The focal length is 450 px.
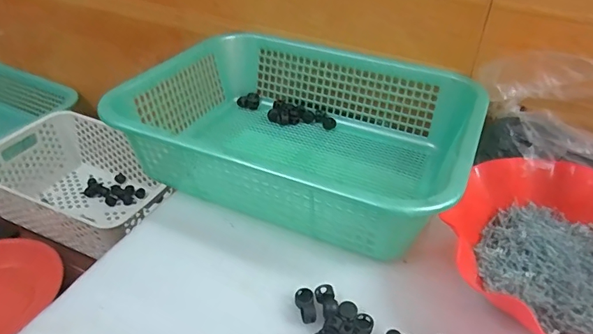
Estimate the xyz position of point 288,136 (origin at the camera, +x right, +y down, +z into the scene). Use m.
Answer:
(-0.011, -0.041, 0.620)

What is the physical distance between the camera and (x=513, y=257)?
42.9cm

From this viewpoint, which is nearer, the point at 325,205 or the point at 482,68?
the point at 325,205

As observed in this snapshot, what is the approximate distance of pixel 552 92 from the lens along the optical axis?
521 mm

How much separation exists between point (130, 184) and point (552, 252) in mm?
702

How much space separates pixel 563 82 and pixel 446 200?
9.94 inches

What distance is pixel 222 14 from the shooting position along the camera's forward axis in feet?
2.420

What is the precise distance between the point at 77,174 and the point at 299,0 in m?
0.545

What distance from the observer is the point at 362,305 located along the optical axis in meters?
0.403

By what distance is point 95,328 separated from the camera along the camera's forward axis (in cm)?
39.6

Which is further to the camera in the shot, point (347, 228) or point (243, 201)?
point (243, 201)

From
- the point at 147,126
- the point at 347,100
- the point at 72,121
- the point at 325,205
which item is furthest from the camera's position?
the point at 72,121

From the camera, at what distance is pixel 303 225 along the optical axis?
1.497 feet

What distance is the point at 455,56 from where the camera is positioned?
22.95 inches

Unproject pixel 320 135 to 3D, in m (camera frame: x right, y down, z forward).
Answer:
(0.033, -0.044, 0.627)

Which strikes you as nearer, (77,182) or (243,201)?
(243,201)

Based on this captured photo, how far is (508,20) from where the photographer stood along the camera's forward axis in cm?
52.6

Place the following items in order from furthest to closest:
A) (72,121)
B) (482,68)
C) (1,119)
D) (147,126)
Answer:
1. (1,119)
2. (72,121)
3. (482,68)
4. (147,126)

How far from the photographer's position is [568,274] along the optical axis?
41.1 centimetres

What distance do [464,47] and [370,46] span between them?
14.8cm

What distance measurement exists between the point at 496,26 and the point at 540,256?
0.899 feet

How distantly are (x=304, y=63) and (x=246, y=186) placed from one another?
26.3 cm

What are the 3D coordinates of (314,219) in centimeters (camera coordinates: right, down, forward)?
(1.8, 5.1, 44.2)
